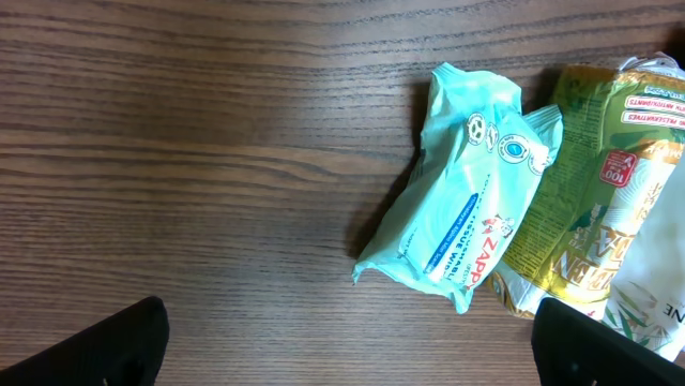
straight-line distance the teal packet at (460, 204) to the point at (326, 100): 8.5 cm.
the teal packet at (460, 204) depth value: 16.9 cm.
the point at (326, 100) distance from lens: 18.0 cm.
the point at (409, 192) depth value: 18.0 cm.
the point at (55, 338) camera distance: 20.4 cm.
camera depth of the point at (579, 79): 16.3 cm.
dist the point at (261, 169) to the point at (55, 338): 16.1 cm.
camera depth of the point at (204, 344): 21.5 cm.
